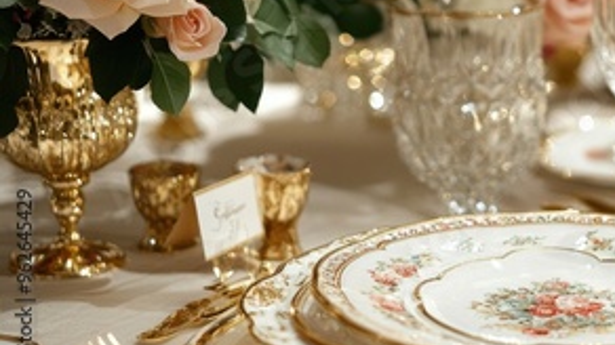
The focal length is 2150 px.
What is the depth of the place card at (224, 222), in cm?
116.0
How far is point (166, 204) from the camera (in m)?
1.218
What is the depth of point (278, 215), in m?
1.197
